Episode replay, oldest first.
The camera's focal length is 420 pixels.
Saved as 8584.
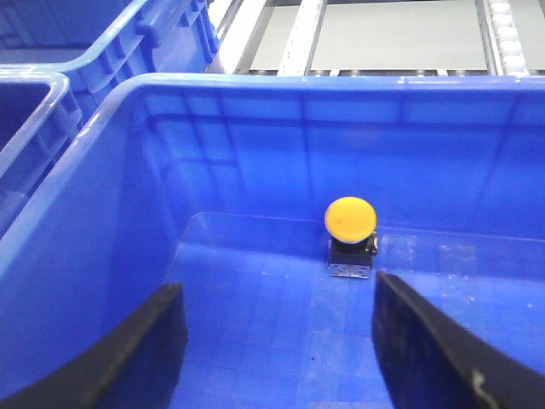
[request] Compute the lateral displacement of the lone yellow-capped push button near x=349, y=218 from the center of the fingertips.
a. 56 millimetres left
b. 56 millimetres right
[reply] b
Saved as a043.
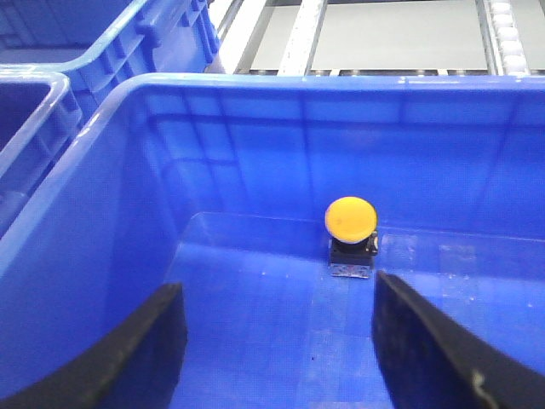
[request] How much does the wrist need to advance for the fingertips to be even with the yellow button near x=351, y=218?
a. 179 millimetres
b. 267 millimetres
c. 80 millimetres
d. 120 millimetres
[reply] a
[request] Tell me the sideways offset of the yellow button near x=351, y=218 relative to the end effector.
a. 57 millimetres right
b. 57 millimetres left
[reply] a
